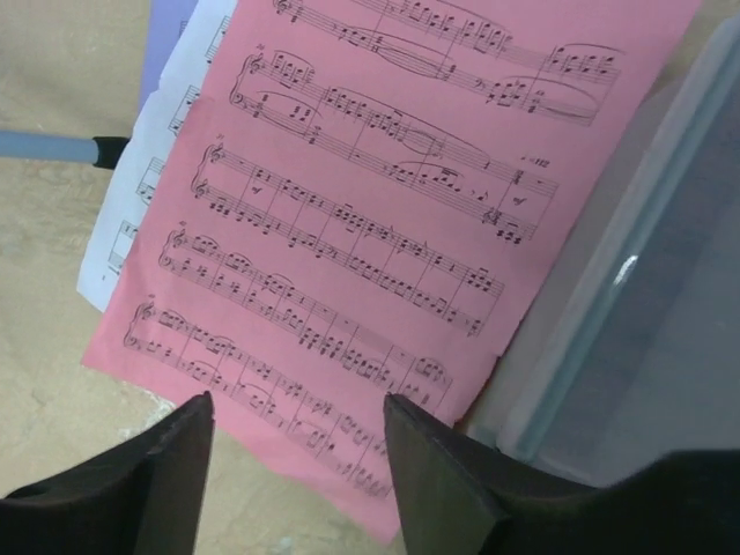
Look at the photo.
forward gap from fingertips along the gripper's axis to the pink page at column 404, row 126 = 17.2 cm
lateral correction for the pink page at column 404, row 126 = right
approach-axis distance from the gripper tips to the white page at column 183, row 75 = 20.1 cm
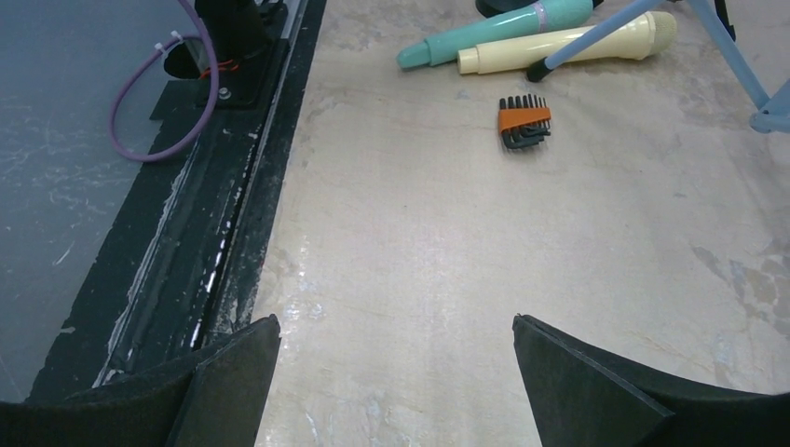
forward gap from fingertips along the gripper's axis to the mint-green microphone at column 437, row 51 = 38.6 cm
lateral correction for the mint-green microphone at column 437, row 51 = right
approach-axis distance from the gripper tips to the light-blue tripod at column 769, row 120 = 22.1 cm
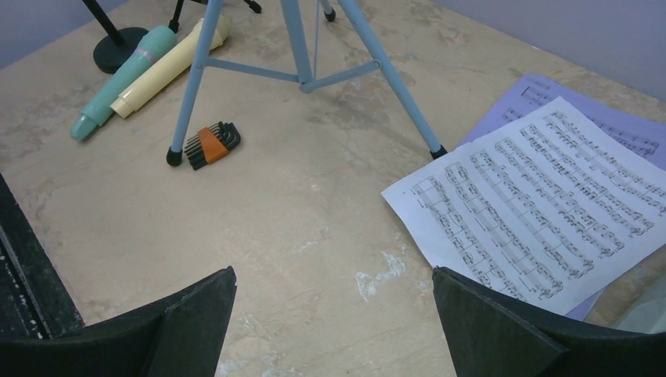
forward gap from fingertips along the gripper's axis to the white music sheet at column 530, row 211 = 18.7 cm
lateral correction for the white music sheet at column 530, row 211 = right
